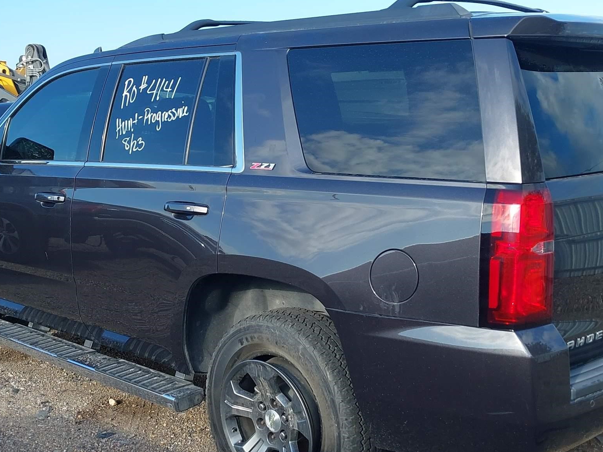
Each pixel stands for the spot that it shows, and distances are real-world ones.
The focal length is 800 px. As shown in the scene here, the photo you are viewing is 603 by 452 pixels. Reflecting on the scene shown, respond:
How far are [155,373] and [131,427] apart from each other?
0.43m

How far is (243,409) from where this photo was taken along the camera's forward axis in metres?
3.50

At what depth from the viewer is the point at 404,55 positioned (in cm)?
306

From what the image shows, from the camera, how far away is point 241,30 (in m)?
3.80

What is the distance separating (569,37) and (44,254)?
2.94 meters

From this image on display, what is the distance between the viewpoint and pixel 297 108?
3.39 m

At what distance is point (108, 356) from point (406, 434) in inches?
76.7

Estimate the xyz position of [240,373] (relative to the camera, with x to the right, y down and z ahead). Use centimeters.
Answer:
(-27, 65, 349)

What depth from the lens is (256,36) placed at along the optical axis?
3602mm

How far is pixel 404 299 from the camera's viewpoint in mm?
2877

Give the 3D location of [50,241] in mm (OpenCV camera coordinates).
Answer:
(-1370, 87, 4335)

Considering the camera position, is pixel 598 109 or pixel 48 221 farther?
pixel 48 221

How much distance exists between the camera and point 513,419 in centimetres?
273

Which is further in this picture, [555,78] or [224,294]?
[224,294]

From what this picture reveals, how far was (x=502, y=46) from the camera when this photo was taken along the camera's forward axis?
9.22ft

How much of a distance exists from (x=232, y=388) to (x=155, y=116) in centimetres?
142

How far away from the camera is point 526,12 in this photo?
3333 mm

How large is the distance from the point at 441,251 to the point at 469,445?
71 cm

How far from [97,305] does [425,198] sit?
208 cm

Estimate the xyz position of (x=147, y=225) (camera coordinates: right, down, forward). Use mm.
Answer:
(-733, -2, 3773)

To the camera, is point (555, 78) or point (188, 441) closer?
point (555, 78)
